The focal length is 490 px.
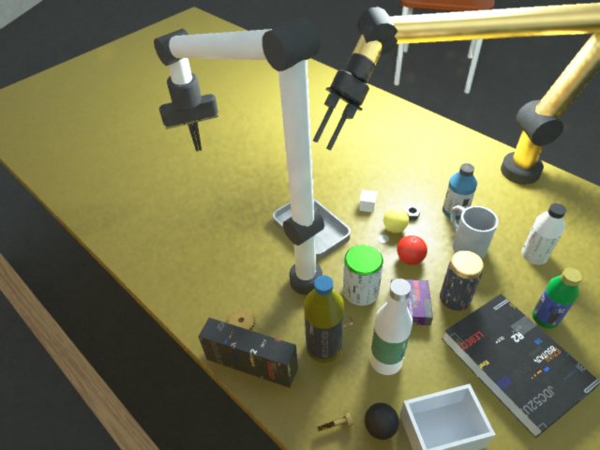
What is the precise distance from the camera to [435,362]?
35.07 inches

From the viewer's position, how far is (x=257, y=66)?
1.63 m

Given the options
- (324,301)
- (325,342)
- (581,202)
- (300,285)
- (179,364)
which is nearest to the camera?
(324,301)

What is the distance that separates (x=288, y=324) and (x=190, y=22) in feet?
4.57

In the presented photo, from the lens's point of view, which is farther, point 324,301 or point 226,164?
point 226,164

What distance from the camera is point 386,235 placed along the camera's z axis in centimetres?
110.0

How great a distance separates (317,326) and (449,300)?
29.6 cm

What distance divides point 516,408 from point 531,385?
4.7cm

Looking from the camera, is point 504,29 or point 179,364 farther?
point 179,364

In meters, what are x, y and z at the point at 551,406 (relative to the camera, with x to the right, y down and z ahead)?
(0.413, 0.298, 0.798)

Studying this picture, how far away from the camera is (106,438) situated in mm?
1459

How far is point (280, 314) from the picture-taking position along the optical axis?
38.27 inches

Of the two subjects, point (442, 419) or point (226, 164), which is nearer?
point (442, 419)

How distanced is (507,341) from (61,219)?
1.02m

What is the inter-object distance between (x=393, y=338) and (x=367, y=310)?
188 mm

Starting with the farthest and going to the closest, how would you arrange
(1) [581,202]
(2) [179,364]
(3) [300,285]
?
(2) [179,364] > (1) [581,202] > (3) [300,285]

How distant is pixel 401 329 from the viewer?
771 millimetres

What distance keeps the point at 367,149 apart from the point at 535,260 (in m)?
0.51

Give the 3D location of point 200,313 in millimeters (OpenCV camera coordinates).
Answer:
(-201, 179, 981)

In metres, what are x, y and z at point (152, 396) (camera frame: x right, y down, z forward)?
(-0.469, 0.543, 1.543)

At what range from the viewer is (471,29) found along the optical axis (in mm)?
997

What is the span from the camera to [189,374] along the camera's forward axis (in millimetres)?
1587

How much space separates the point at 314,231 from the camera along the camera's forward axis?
34.58 inches
